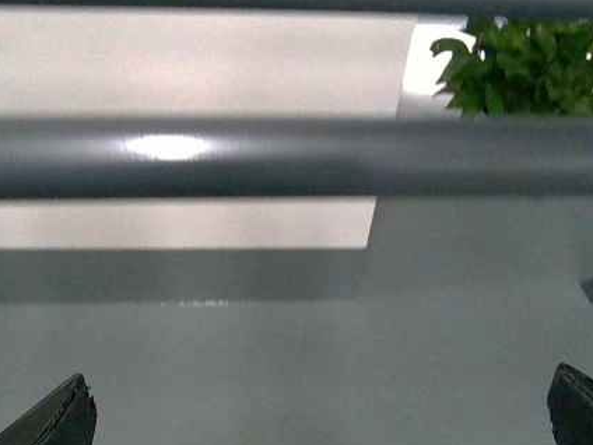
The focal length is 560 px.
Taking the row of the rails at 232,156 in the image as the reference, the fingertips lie below it.
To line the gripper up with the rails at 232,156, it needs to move 1.6 cm left.
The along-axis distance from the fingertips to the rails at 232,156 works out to 6.7 cm.
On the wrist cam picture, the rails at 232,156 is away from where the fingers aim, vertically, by 1.9 cm up.
